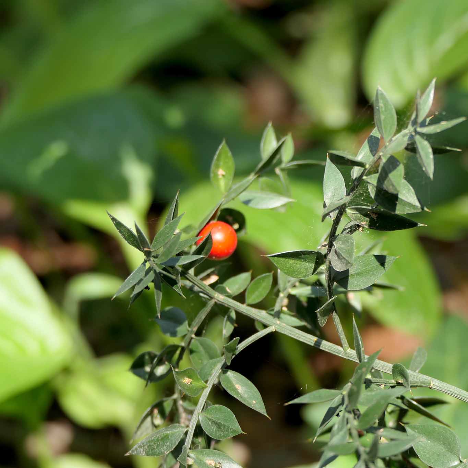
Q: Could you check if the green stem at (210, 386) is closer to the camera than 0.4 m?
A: Yes
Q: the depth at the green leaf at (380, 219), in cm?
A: 22.0 cm, roughly.
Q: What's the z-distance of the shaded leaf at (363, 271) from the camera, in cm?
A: Around 22.2 cm.
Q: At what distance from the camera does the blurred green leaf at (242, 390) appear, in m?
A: It's about 0.230 m away.
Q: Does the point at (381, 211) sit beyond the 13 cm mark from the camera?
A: Yes
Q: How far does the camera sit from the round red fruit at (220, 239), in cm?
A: It's about 24.9 cm away.
